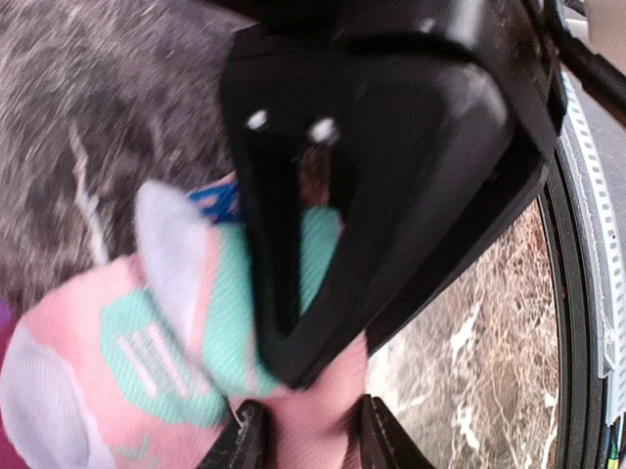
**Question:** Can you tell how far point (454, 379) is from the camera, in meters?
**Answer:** Around 0.132m.

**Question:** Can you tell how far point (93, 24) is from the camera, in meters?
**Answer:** Around 0.116m.

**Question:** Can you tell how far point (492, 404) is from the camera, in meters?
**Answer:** Around 0.136m.

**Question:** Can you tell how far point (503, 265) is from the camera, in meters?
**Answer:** Around 0.153m.

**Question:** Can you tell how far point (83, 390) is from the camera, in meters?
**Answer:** Around 0.078m.

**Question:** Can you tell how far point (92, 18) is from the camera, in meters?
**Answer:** Around 0.116m.

